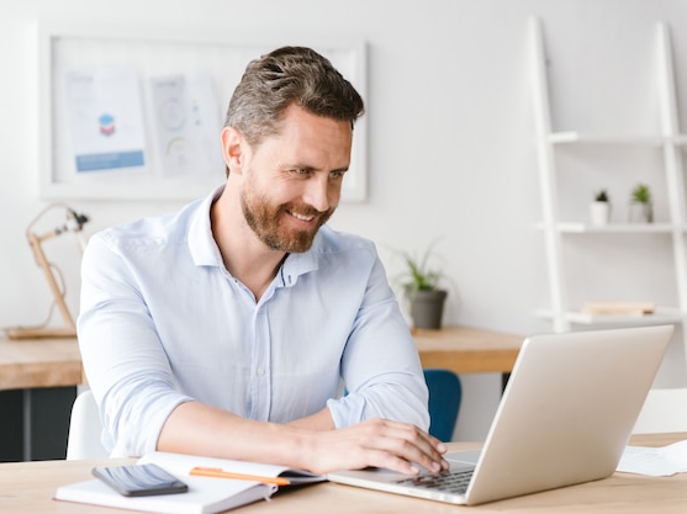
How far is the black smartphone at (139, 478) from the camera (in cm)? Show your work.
Edge pixels: (91, 472), (188, 490)
Real size parallel to the image plane ≈ 12.3 cm
Apparent size = √((188 − 91)² + (490 − 472)²) = 99 px
Focal length ≈ 1140 px
Distance from the camera = focal length × real size / apparent size = 1140 × 12.3 / 99 = 141.6 cm
